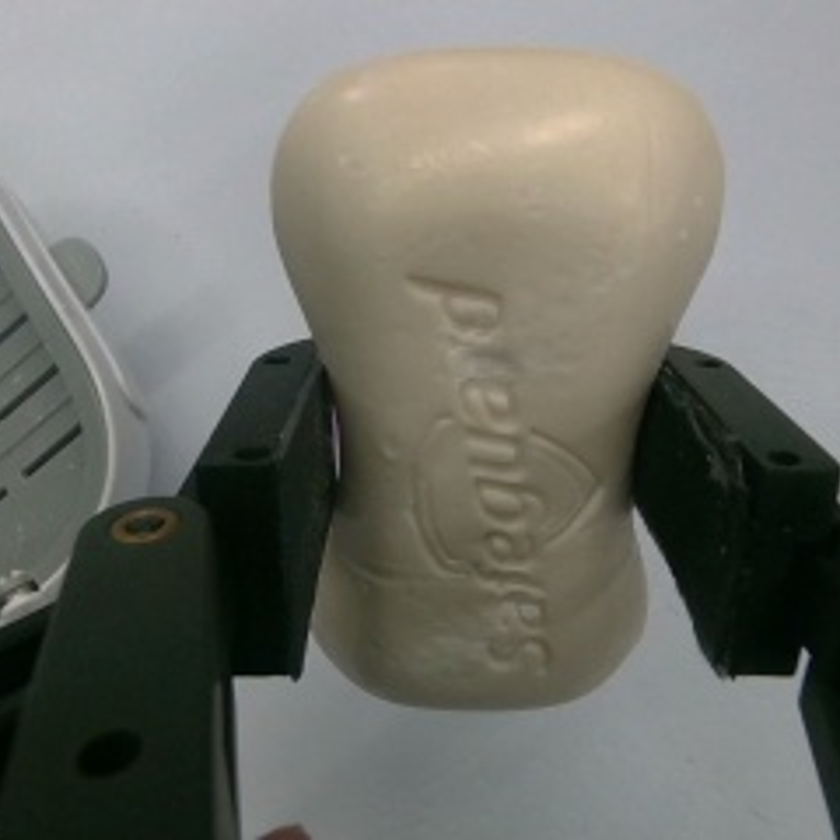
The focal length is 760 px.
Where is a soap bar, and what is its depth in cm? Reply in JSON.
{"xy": [495, 176], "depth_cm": 8.1}
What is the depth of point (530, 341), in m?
0.089
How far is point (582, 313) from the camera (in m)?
0.088
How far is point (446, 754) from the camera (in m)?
0.204
